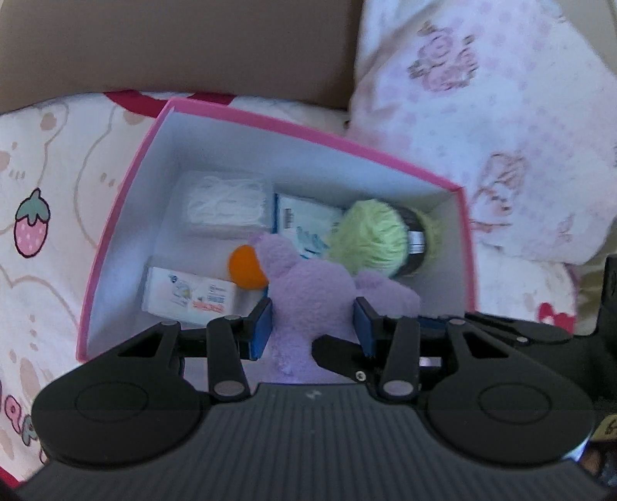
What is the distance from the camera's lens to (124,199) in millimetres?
162

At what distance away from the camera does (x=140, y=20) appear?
0.21 metres

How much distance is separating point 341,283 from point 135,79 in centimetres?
34.1

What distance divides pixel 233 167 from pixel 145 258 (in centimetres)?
12.1

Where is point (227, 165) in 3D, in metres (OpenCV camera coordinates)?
(-0.082, -0.071, 0.269)

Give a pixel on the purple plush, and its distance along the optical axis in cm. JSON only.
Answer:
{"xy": [309, 293], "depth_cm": 14.5}

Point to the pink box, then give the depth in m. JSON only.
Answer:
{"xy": [127, 181], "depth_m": 0.163}

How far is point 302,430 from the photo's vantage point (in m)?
0.05

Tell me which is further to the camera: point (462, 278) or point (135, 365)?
point (462, 278)

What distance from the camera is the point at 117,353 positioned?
6.6 centimetres

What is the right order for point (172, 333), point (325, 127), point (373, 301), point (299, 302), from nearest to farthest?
point (172, 333) < point (299, 302) < point (373, 301) < point (325, 127)

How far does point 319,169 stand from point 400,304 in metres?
0.15

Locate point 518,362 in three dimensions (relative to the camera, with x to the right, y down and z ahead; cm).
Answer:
(5.7, 3.5, 5.9)

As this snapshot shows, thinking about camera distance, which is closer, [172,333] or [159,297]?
[172,333]

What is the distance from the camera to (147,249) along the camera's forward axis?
0.23m

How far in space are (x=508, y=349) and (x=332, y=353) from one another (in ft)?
0.27

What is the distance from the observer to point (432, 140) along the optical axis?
27.3 cm

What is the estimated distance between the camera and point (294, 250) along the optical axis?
0.16 m

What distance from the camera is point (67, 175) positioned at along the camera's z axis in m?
0.24
